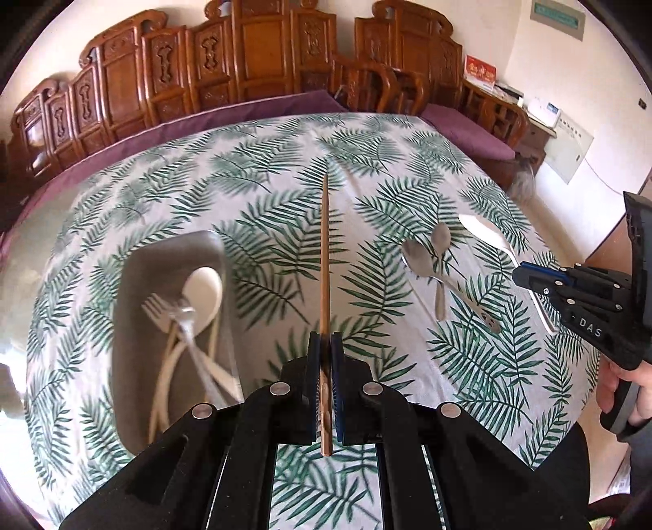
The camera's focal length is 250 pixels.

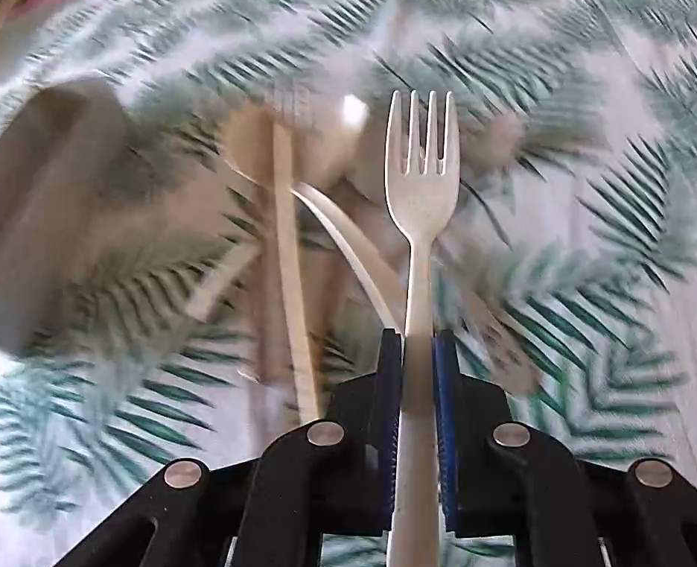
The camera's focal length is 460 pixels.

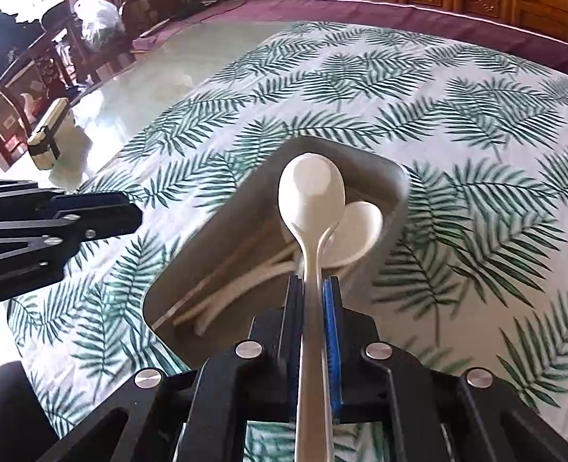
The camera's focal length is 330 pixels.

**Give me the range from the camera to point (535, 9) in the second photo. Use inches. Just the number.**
12.9

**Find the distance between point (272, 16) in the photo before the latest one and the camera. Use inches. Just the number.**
15.1

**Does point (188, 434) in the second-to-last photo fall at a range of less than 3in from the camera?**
No

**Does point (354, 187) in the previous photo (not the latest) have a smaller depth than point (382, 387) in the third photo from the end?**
No

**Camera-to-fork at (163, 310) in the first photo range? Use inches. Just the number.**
8.7

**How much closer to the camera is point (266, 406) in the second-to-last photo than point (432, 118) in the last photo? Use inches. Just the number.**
5.5

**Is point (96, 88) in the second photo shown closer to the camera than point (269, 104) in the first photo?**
Yes

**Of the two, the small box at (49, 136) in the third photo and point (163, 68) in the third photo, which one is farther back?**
point (163, 68) in the third photo

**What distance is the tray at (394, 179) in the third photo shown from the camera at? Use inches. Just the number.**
9.7

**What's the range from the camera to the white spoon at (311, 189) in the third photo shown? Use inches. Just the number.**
5.7

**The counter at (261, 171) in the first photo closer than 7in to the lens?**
No

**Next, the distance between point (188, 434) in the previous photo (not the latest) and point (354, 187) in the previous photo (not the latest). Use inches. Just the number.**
6.2

